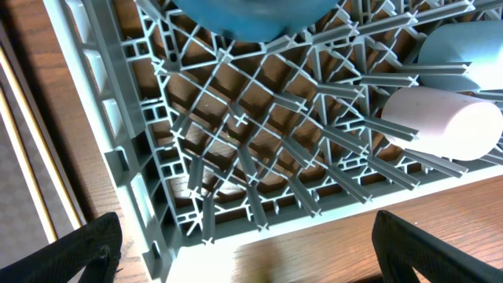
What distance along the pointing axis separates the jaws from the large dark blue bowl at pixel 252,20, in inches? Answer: About 6.1 in
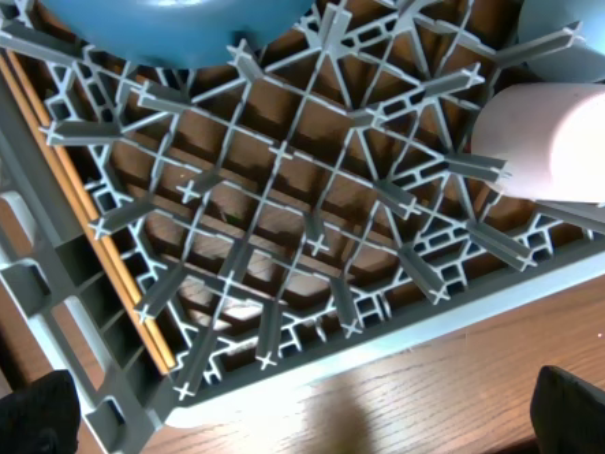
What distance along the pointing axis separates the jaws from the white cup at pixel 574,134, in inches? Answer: About 5.8 in
